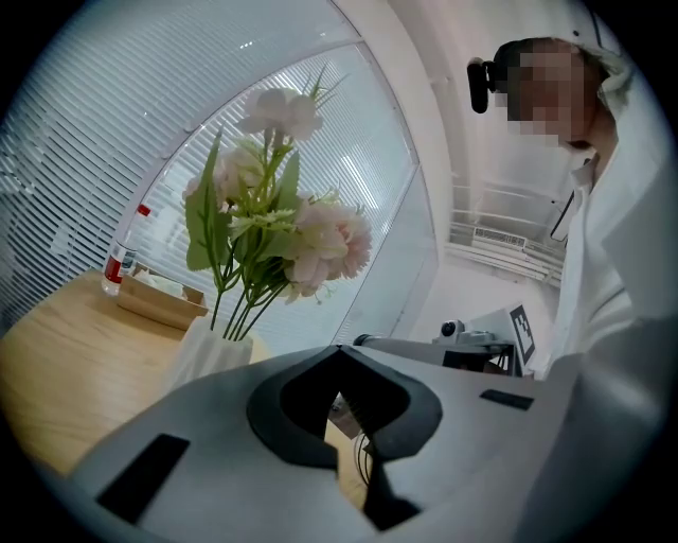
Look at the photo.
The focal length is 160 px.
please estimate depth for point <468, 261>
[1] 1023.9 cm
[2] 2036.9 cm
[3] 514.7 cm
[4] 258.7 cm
4
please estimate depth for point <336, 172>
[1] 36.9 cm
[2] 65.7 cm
2
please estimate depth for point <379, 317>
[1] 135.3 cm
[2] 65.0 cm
1
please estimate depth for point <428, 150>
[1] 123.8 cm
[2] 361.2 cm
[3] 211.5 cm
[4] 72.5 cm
1
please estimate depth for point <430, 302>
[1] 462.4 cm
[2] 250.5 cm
2
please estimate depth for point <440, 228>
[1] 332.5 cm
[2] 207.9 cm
2
